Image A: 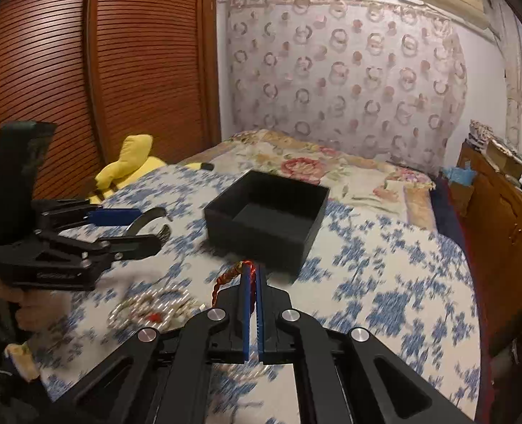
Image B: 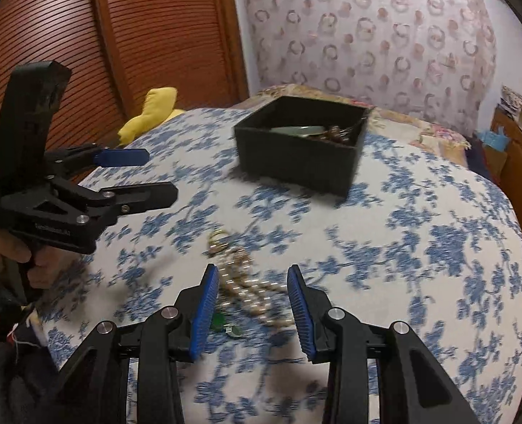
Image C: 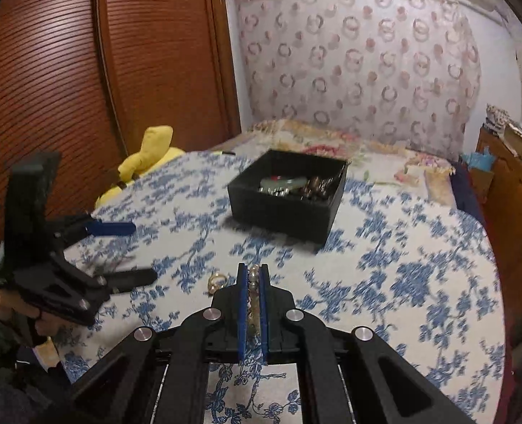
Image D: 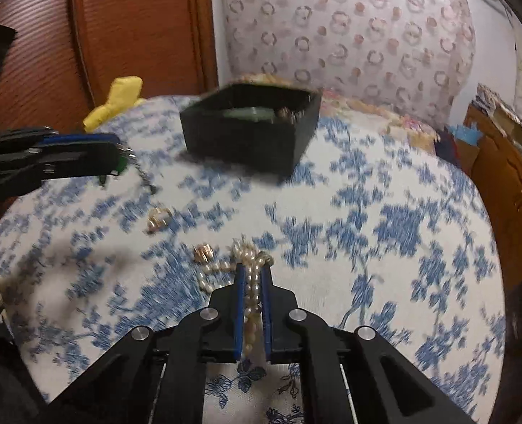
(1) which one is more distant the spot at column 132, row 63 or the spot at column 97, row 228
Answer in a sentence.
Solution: The spot at column 132, row 63, it's more distant.
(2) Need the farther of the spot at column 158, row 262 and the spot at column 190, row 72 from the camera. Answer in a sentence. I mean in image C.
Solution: That would be the spot at column 190, row 72.
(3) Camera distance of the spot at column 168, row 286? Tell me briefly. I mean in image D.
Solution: Estimated at 0.139m.
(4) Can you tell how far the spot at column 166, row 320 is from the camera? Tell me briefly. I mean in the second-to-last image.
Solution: Looks like 0.187m.
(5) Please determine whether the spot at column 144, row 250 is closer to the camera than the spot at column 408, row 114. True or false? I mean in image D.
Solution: true
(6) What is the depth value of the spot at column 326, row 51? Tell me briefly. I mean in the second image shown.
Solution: Close to 1.536m.
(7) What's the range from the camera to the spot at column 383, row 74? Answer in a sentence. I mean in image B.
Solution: The spot at column 383, row 74 sits about 1.423m away.
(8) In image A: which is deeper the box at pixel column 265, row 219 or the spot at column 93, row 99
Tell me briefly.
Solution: The spot at column 93, row 99, by depth.
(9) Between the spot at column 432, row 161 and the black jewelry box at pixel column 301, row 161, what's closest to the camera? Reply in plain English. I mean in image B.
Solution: Going with the black jewelry box at pixel column 301, row 161.
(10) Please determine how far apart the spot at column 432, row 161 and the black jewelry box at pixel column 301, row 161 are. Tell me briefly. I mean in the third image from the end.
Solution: About 0.219m, straight-line.
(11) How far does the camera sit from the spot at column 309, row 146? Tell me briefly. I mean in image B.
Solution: 0.190m.
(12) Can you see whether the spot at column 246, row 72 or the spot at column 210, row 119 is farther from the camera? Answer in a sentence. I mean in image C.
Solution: The spot at column 246, row 72 is deeper.
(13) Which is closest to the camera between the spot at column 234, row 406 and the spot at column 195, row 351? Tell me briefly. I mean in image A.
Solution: Closer: the spot at column 195, row 351
